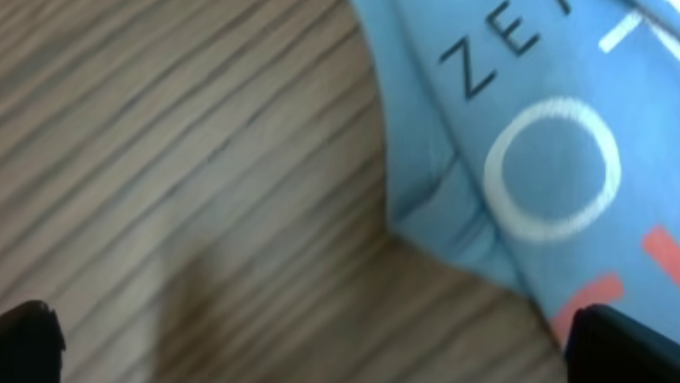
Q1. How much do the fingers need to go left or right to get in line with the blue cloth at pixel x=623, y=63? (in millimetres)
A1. 84 millimetres to the right

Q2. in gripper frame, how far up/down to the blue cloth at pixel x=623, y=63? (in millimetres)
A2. 24 millimetres up

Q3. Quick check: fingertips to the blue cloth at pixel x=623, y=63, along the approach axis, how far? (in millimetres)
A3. Approximately 75 millimetres

